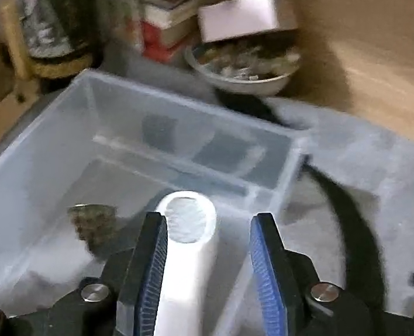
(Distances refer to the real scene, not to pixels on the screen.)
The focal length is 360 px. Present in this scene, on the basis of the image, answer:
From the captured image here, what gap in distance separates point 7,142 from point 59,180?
0.312 feet

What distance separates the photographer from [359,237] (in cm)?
25.1

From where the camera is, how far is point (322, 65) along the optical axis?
0.362 meters

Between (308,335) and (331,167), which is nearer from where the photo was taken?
(308,335)

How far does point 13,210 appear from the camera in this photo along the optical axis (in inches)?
8.49

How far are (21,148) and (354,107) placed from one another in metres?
0.327

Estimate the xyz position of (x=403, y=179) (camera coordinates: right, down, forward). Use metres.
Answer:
(0.172, 0.013, 0.282)

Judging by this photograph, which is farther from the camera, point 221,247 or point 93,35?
point 93,35

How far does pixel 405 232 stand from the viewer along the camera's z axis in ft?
0.823

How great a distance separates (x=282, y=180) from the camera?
0.202 m

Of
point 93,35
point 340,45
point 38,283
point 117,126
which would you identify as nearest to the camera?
point 38,283

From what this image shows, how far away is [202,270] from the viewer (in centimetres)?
20.3

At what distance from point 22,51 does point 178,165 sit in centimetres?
24.5

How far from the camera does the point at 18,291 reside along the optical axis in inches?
8.49

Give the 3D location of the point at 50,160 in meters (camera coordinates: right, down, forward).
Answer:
(-0.112, -0.003, 0.240)

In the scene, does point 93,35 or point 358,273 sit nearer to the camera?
point 358,273

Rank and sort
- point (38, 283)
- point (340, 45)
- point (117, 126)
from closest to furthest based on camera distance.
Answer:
point (38, 283) → point (117, 126) → point (340, 45)

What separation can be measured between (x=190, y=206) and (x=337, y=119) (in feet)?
0.598

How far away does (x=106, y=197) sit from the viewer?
10.62 inches

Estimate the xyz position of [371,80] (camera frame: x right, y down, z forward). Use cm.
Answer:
(17.1, -8.9, 33.9)

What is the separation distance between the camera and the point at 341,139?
31.3 centimetres

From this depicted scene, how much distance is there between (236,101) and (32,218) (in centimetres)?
19.9

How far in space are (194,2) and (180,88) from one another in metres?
0.085
